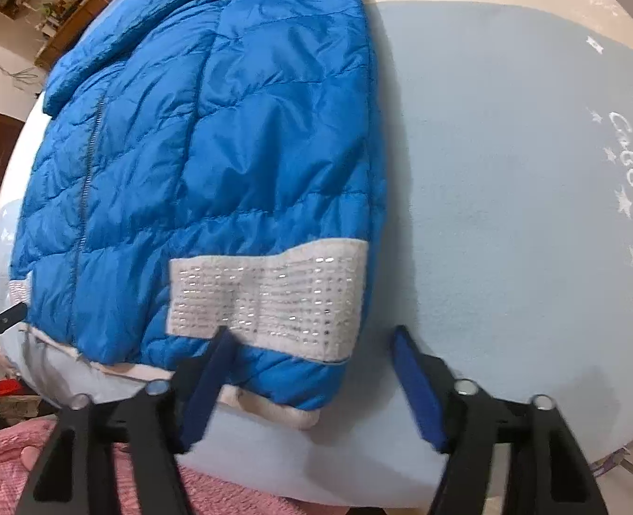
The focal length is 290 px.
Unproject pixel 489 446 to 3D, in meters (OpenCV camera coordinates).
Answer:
(0.043, 0.046, 0.051)

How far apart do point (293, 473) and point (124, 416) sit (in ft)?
0.34

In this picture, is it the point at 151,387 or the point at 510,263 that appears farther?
the point at 510,263

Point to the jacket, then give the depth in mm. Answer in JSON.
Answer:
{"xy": [218, 140], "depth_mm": 130}

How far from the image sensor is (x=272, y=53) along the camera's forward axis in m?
0.13

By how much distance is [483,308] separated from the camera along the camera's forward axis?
0.11 meters

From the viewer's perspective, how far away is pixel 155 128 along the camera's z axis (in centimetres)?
14.4

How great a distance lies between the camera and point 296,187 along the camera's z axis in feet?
0.38

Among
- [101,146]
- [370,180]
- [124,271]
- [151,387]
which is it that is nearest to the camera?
[151,387]

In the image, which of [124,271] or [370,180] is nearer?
[370,180]

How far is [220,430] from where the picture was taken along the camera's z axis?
13.7 cm

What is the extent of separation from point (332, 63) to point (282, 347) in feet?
0.44

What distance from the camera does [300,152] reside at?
11.6 centimetres

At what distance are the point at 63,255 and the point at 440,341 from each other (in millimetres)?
273

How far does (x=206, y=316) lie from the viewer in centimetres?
12.2

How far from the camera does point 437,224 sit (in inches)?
4.88

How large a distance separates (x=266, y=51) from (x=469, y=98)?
11.6cm

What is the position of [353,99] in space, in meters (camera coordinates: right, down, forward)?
(0.016, -0.070, 0.114)
